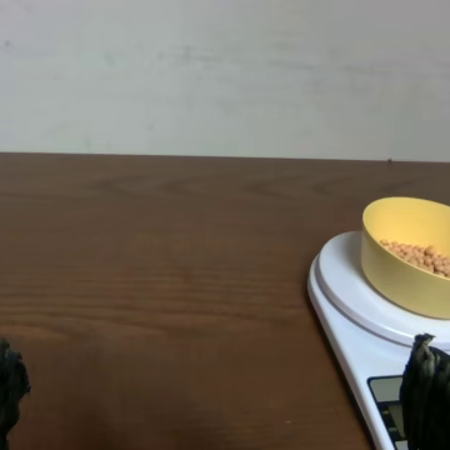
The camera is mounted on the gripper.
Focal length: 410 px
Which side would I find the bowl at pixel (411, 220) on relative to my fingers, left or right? Right.
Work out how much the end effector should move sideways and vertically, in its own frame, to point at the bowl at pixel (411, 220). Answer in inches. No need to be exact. Right 7 in, down 3 in.
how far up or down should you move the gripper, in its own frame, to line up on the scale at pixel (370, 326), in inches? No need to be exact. Down 5 in.
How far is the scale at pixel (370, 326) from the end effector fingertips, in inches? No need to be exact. 9 in.
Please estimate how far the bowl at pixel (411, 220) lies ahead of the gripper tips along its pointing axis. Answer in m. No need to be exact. 0.26 m.
